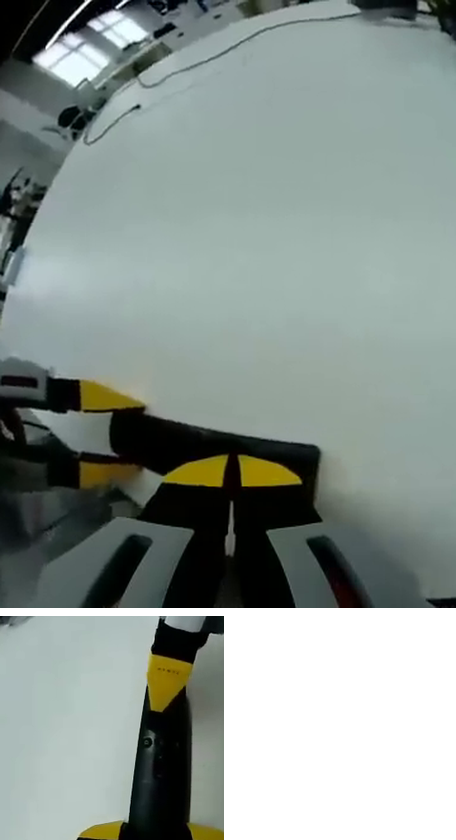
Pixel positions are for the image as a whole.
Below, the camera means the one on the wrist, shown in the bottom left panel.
> the camera and the white table at <23, 732> more than 30 cm apart? Reply YES or NO.
NO
> the depth at the spot at pixel <60, 664>? Use centimetres.
23.4 cm
> How far is the long black remote at <156, 777> located from the white table at <23, 732>? Use centimetres.
14.6 cm
> Report the depth value at the small round button at <148, 740>. Use centimetres.
13.6 cm
> How far is the long black remote at <156, 777> from me, looking through this camera? Use centimetres.
12.1 cm
> Would you say the spot at pixel <106, 646> sits under 57 cm away from the camera? Reply YES or NO.
YES
> The spot at pixel <113, 748> and the spot at pixel <95, 647>: which one is nearer to the camera?
The spot at pixel <113, 748>
